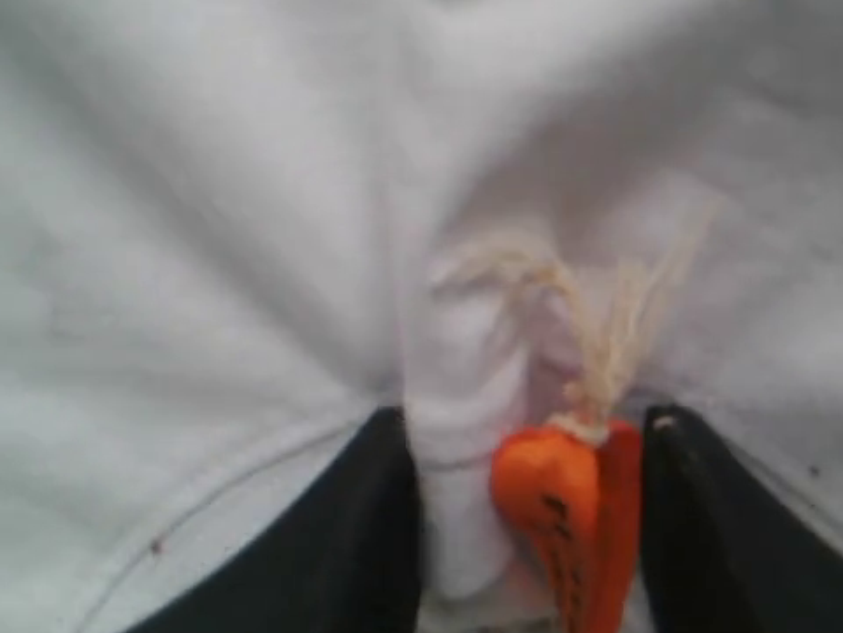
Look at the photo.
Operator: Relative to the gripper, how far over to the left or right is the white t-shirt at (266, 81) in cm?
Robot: Left 3.4cm
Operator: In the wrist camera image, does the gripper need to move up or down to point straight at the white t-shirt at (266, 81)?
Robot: Up
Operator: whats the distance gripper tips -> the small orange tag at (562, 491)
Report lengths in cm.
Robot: 1.5cm
